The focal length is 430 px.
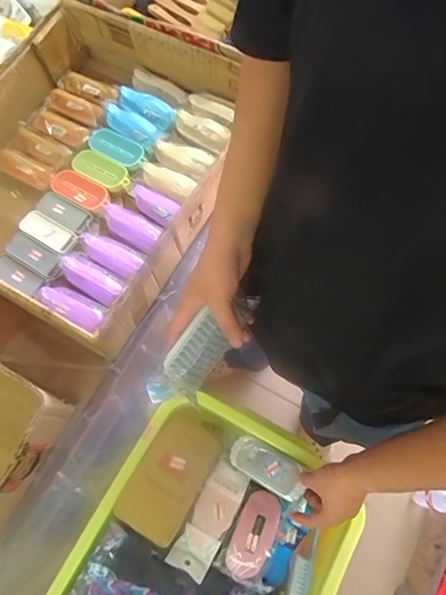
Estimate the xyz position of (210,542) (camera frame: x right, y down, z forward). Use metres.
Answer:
(-0.020, 0.381, 0.672)

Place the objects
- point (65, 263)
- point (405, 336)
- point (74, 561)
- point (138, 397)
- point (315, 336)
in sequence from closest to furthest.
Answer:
1. point (405, 336)
2. point (315, 336)
3. point (74, 561)
4. point (65, 263)
5. point (138, 397)

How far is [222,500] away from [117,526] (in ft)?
0.555

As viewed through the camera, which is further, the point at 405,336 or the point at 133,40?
the point at 133,40

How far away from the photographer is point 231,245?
479mm

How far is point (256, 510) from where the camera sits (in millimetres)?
689

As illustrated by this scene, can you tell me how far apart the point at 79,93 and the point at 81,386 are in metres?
0.632

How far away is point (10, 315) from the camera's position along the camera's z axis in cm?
85.1

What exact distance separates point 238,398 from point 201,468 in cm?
66.5

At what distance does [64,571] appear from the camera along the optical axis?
2.150 feet

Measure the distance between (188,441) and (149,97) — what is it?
2.210 feet

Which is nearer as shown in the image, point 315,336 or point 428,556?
point 315,336

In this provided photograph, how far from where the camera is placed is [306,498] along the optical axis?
658 millimetres

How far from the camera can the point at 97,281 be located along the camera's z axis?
0.760 metres

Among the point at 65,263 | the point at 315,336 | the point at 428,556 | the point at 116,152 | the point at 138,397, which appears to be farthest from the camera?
the point at 428,556

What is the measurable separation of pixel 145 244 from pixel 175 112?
0.970 ft

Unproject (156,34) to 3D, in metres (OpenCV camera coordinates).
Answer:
(-0.128, -0.504, 0.828)

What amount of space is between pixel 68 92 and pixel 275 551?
972 millimetres

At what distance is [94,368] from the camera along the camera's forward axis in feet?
2.468

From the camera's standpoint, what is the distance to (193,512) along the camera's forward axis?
0.690 metres

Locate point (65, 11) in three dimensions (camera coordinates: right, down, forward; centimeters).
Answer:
(-32.3, -58.5, 88.4)

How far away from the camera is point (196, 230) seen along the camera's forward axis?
2.661 ft

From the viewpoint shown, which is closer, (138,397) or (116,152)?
(116,152)
